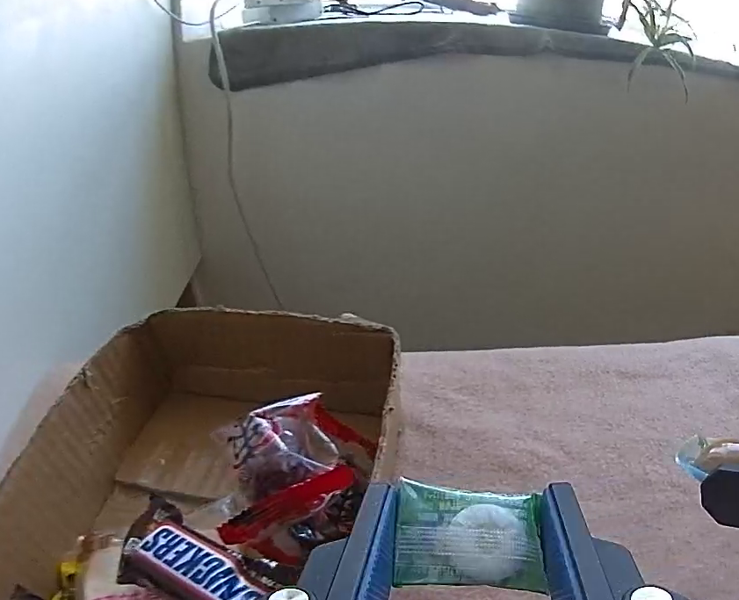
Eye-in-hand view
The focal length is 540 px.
Find the distance between the spot at 595,193 and the camera. Measure in centimeters.
71.1 cm.

how far away is the spot at 451,476 from the camera in this shot
Measure in centimeters.
27.3 cm.

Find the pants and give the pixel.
No pants visible.

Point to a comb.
Comb not found.

